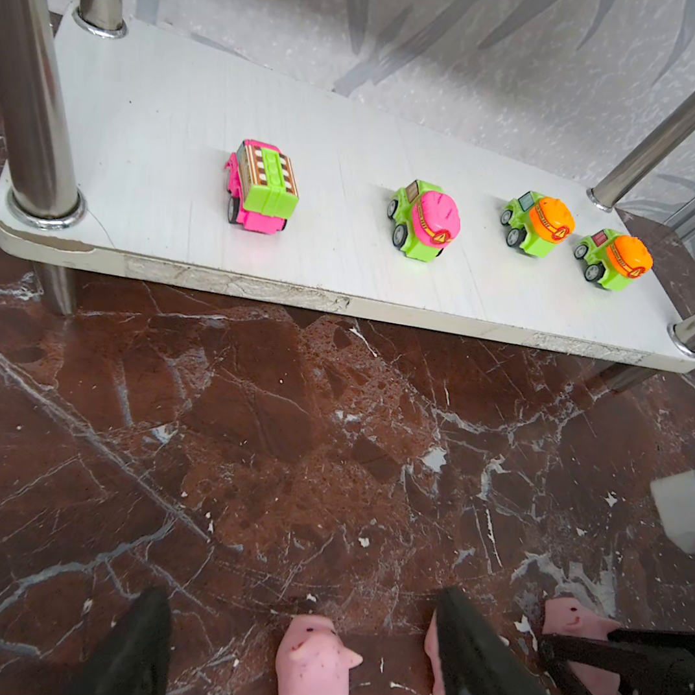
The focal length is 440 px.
Of the pig at 318,662 and the pink-and-green car at 421,211, the object located farther from the end-effector's fingertips is the pink-and-green car.
The gripper backs away from the pink toy car at 261,170 by moving to the right.
The answer for where the pig at 318,662 is vertically in the image relative to the pink toy car at 261,170 is down.
